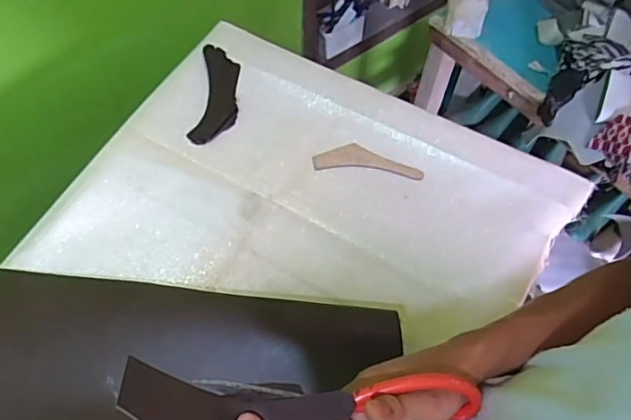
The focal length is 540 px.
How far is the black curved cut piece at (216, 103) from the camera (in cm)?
80.5
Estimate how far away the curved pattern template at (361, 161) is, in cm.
75.9
